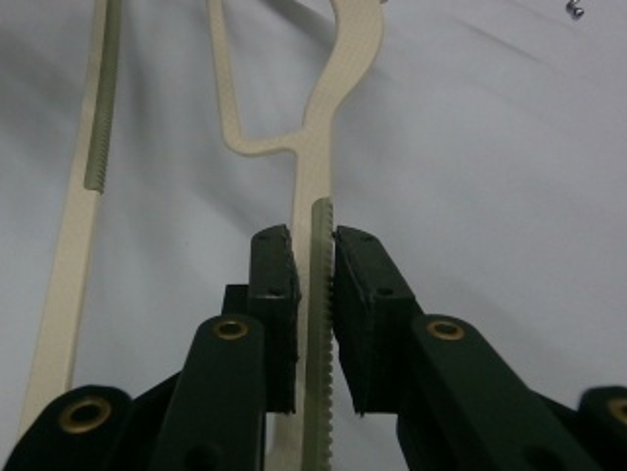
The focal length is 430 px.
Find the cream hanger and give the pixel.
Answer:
(320, 177)

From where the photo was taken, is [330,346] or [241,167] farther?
[241,167]

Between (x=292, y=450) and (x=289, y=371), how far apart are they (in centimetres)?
1.7

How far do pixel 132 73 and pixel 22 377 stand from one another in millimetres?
140

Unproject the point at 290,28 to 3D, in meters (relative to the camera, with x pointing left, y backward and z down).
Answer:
(0.012, -0.215, -0.105)

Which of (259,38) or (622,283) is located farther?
(259,38)

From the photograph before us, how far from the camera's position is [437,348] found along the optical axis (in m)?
0.066

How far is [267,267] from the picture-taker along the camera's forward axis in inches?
3.25

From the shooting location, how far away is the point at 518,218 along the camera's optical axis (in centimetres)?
17.4

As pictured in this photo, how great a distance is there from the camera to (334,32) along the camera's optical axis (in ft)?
0.707

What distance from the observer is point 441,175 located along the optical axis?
181 mm

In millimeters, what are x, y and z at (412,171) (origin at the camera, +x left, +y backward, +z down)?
(-40, -181, -26)

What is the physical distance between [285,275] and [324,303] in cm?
1.6

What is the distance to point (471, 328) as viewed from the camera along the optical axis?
0.072m

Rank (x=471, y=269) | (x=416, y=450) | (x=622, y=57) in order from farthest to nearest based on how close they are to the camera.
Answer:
(x=622, y=57) → (x=471, y=269) → (x=416, y=450)

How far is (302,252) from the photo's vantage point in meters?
0.096

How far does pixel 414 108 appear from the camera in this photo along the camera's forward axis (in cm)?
19.6

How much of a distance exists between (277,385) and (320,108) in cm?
7.6
